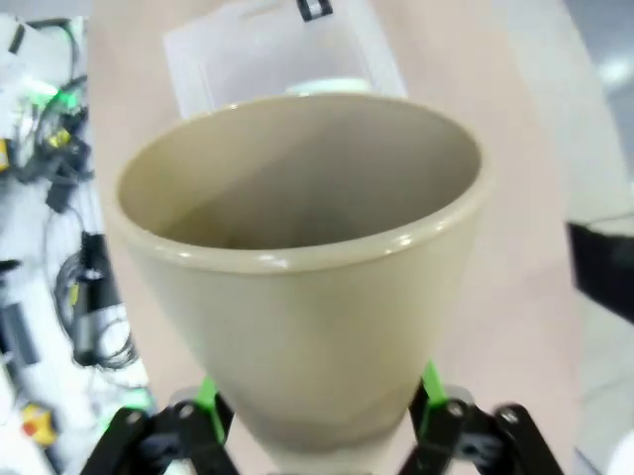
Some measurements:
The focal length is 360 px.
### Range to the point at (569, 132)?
115.6 centimetres

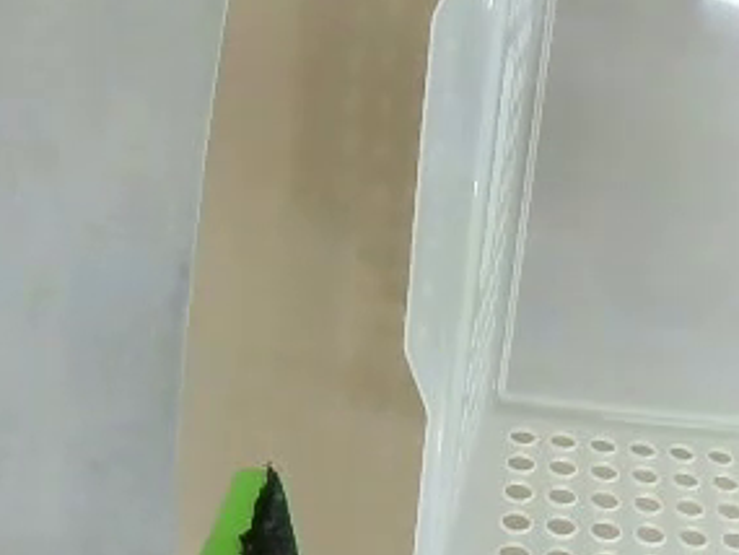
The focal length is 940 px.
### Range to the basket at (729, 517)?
23.9 centimetres

